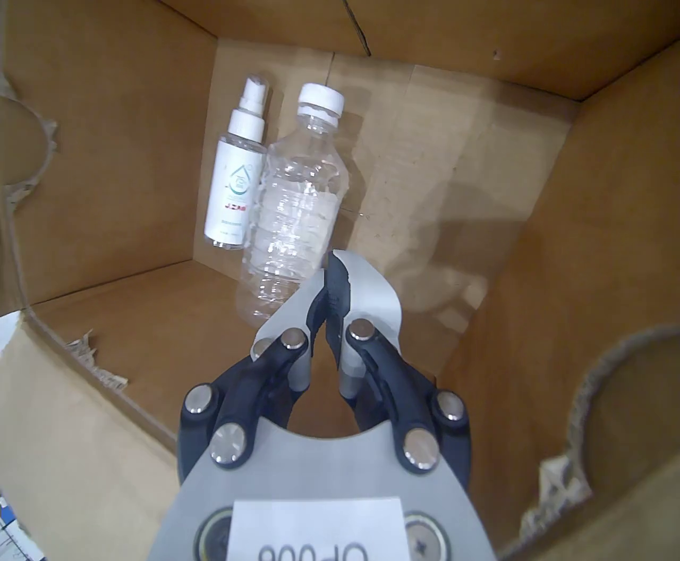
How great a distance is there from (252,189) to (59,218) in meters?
0.136

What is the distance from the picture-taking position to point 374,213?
206 mm

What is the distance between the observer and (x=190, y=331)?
19.8cm

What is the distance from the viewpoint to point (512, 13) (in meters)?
0.094

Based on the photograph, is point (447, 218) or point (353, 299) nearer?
point (353, 299)

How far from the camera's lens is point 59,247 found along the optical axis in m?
0.174

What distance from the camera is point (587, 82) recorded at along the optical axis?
0.121 metres

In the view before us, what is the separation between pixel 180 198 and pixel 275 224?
0.458ft

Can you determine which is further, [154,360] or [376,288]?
[154,360]

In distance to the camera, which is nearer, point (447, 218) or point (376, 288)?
point (376, 288)

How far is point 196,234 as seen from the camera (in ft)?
0.925

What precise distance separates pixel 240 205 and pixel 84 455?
7.31 inches

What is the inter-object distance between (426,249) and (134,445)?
22.0 cm

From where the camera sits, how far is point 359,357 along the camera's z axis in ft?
0.270

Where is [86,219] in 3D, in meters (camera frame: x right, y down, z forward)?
(-0.186, -0.037, 0.184)

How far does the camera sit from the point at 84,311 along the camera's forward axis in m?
0.181

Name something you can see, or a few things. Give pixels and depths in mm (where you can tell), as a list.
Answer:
- clear water bottle [291, 211]
- white spray bottle [235, 174]: 200 mm

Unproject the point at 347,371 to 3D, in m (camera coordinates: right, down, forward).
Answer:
(0.005, 0.035, 0.087)
